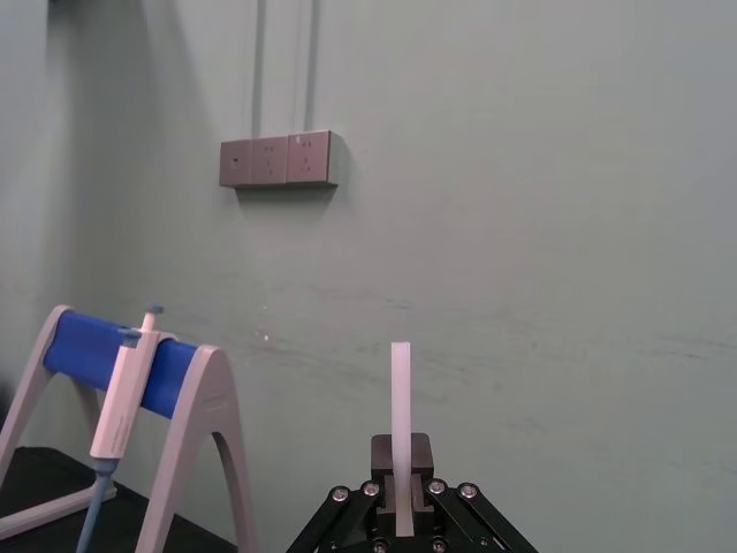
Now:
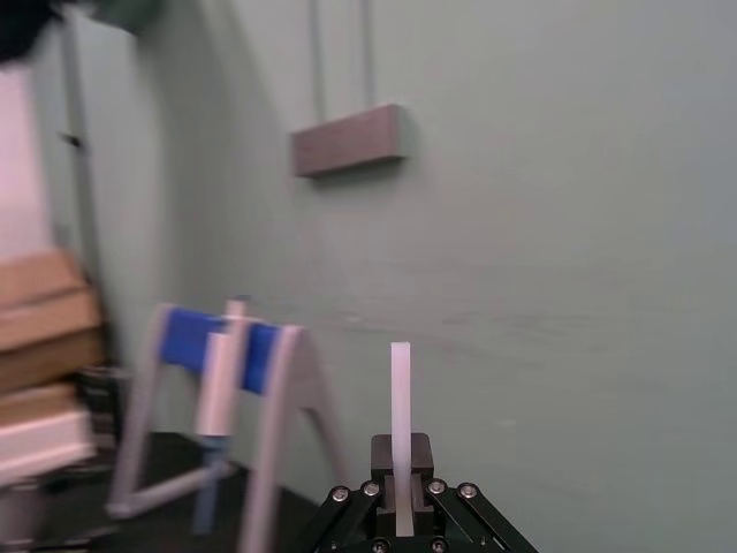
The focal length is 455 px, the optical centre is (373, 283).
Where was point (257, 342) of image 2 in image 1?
[165, 359]
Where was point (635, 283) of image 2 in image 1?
[534, 329]
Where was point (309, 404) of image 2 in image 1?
[216, 428]
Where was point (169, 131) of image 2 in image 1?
[85, 117]
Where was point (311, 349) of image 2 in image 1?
[225, 370]
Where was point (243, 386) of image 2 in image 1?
[141, 404]
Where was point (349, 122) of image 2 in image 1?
[284, 142]
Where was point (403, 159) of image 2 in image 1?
[336, 187]
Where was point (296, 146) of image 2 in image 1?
[225, 157]
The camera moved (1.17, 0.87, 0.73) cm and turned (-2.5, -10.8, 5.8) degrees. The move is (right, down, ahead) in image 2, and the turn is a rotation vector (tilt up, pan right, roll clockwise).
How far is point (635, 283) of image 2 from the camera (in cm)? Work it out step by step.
Same point in image 1: (534, 329)
Lens distortion: small
Without the rotation = (534, 329) rotated by (2.5, 10.8, -5.8) degrees = (641, 290)
Parallax in y = 290 - 283 = 7 px, too small to triangulate
Estimated depth ≈ 57.2 cm
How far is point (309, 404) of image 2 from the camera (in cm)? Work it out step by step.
Same point in image 1: (216, 428)
Lens distortion: small
Without the rotation = (216, 428) rotated by (2.5, 10.8, -5.8) degrees = (322, 411)
Parallax in x = 322 - 309 = 13 px
Pixels from centre = 322 - 373 = -51 px
Depth = (focal length × move right - pixels from centre × move ahead) / parallax = (455 × 1.17 - (-51) × 0.73) / 13 = (532.35 - (-37.23)) / 13 = 569.58 / 13 = 43.8 cm
